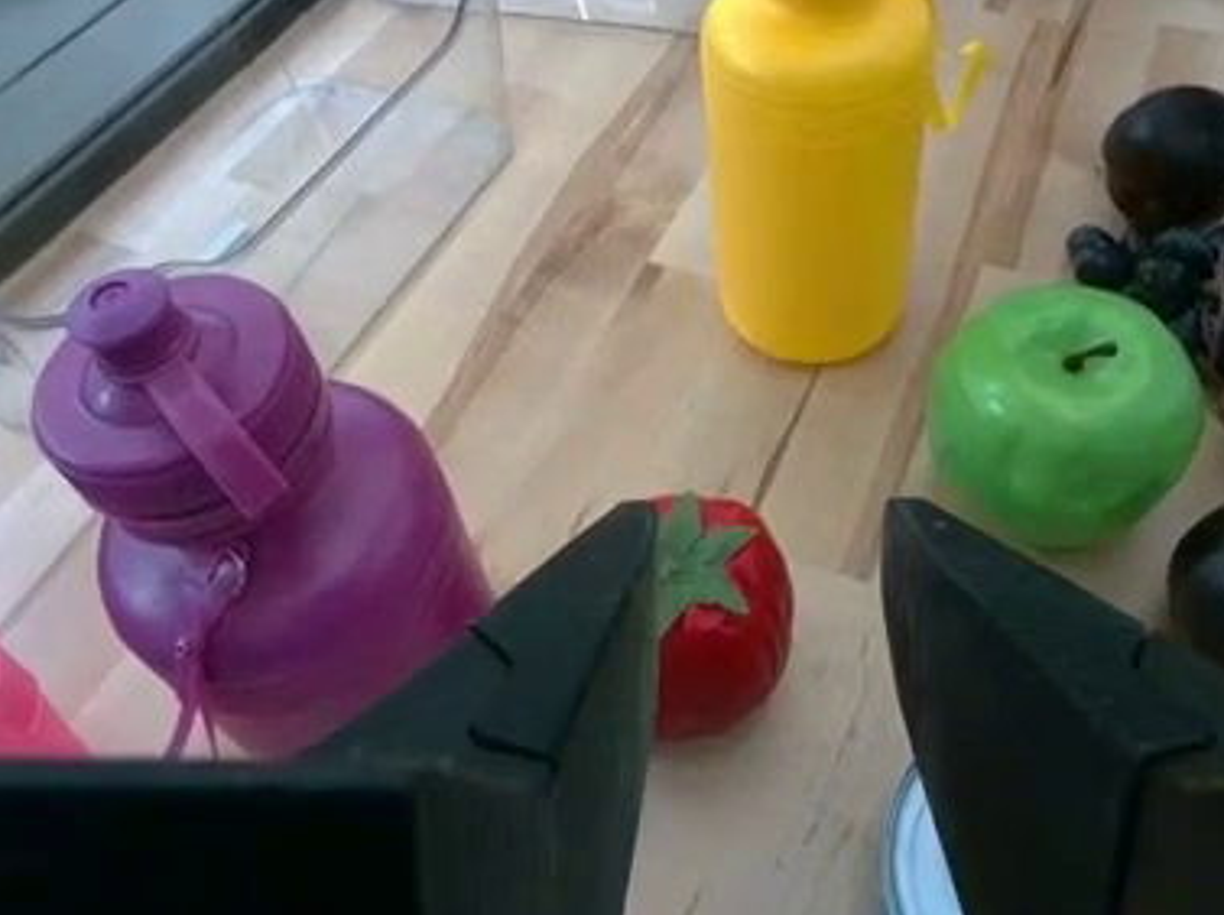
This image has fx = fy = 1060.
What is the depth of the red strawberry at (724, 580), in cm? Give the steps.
Actual size ≈ 6.3 cm
Edges: (723, 497), (726, 731)
Apparent size = √((726 - 723)² + (731 - 497)²) = 234 px
Depth = focal length · actual size / apparent size = 1060 · 6.3 / 234 = 28.5 cm
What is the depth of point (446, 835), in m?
0.038
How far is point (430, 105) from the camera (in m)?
0.532
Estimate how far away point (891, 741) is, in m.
0.309
